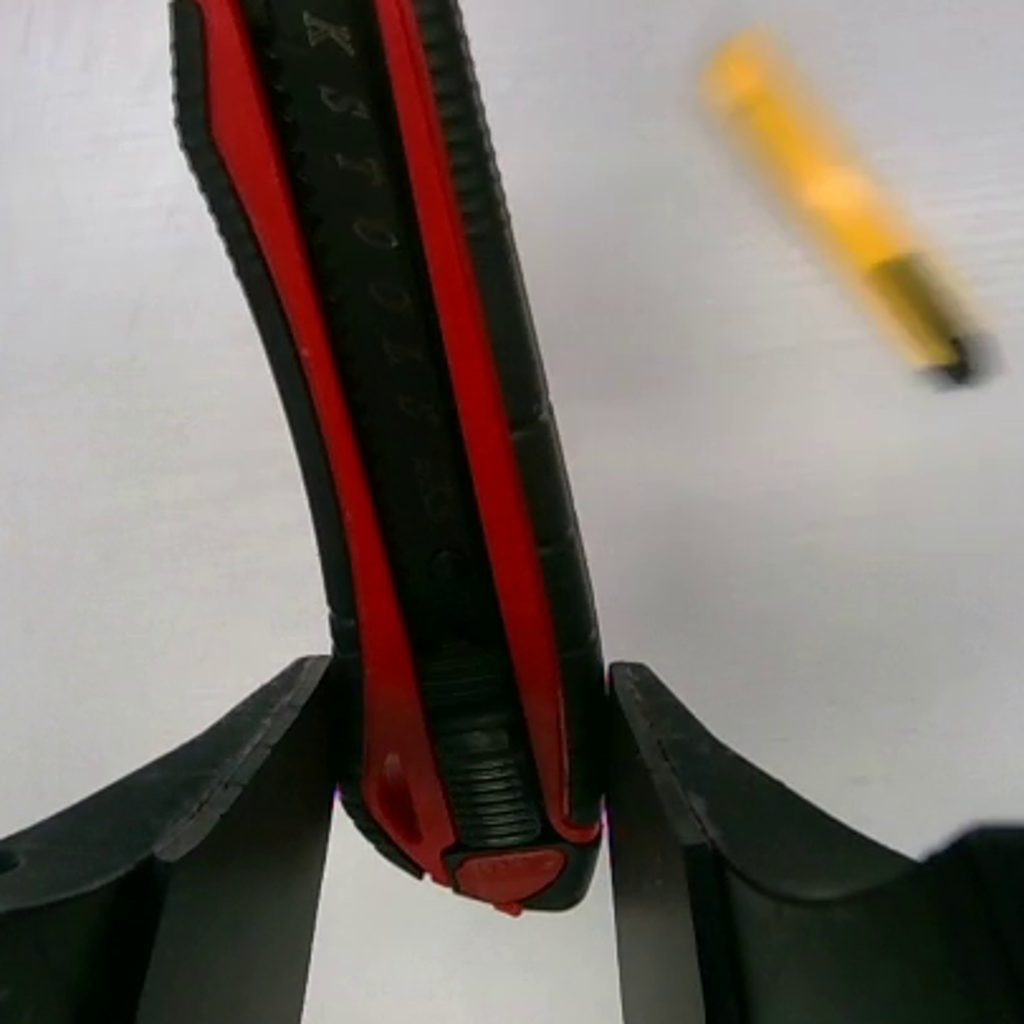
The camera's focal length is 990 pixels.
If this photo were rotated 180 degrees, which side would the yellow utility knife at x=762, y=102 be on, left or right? left
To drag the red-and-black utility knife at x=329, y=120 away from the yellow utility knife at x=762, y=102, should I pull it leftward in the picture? yes
